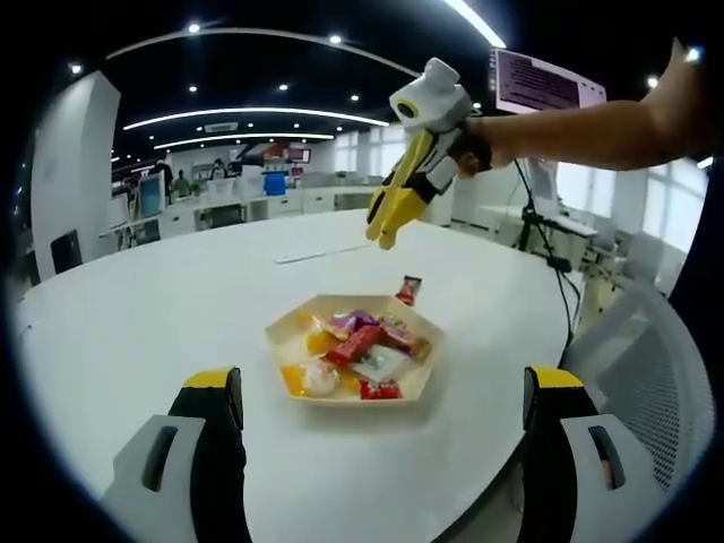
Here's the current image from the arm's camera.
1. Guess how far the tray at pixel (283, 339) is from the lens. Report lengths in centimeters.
28.3
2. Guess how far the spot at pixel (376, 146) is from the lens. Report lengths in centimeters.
546.0
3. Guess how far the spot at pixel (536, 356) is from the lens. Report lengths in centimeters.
27.5
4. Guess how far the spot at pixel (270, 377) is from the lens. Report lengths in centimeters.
23.5
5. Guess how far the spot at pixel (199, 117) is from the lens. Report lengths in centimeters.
352.8
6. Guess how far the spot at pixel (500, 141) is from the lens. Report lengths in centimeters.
21.9
